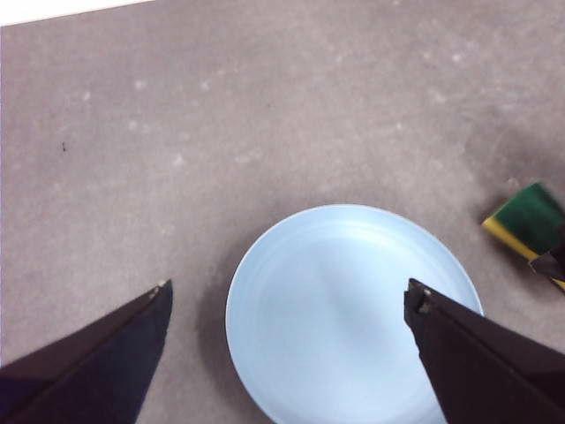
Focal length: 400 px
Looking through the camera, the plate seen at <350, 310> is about 13.3 in away.
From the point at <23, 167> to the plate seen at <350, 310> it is 14.7 in.
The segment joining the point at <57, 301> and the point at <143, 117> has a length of 9.1 in.
